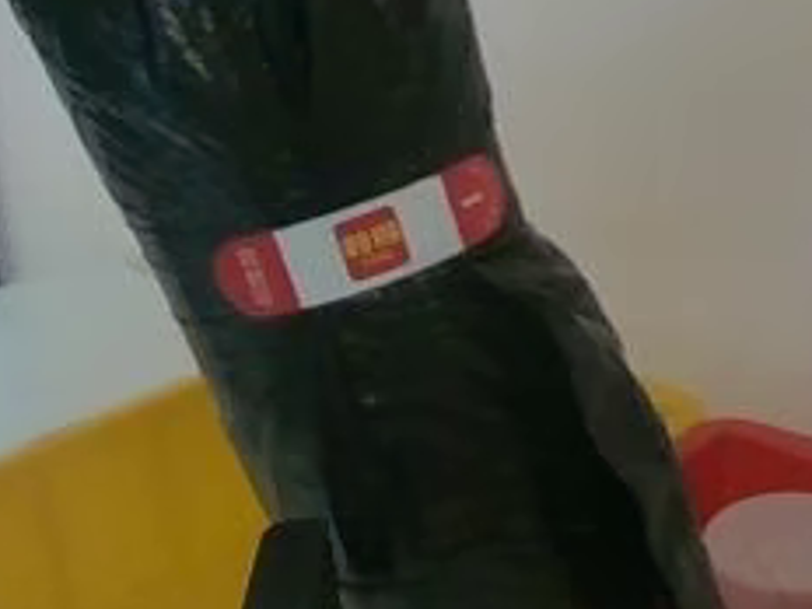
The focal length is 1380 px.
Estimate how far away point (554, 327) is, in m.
0.183
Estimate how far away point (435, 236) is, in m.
0.174
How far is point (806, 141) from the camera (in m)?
0.496
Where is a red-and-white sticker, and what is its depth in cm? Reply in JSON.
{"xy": [355, 250], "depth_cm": 17.0}
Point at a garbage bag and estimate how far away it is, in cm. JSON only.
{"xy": [257, 33], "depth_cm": 15.6}
